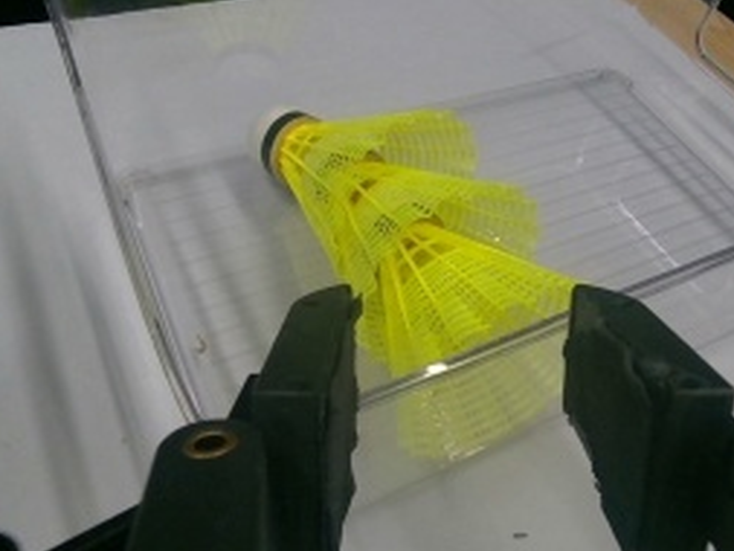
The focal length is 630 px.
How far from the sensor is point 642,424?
7.1 cm

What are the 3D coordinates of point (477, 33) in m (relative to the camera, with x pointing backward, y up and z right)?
(-0.336, 0.129, 0.059)

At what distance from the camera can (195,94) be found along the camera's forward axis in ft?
0.924

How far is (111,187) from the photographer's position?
142 millimetres

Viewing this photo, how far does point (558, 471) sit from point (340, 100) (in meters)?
0.186

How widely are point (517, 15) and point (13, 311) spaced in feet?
0.949

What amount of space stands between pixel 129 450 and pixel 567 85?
259 millimetres

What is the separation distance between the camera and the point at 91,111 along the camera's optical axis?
157mm

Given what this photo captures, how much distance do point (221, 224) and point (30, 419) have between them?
0.090 metres

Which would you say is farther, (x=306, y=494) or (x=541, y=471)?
(x=541, y=471)

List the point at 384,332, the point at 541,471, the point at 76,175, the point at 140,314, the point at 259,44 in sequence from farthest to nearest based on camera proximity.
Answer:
the point at 259,44, the point at 76,175, the point at 140,314, the point at 541,471, the point at 384,332

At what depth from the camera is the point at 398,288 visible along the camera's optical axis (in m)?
0.167

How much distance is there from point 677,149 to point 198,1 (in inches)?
8.62

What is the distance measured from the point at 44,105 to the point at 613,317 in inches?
10.11

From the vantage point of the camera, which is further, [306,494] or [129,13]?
[129,13]

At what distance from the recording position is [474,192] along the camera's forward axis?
6.80 inches

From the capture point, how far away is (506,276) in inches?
6.30

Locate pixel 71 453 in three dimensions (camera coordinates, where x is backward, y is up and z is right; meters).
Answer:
(-0.181, -0.050, -0.083)

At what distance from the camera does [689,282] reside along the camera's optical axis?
0.140 metres

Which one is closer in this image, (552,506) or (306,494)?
(306,494)

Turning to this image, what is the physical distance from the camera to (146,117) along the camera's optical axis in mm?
270

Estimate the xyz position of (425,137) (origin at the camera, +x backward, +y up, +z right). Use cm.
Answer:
(-19.2, 4.2, 1.8)

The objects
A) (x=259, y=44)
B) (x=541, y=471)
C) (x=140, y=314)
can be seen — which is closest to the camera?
(x=541, y=471)
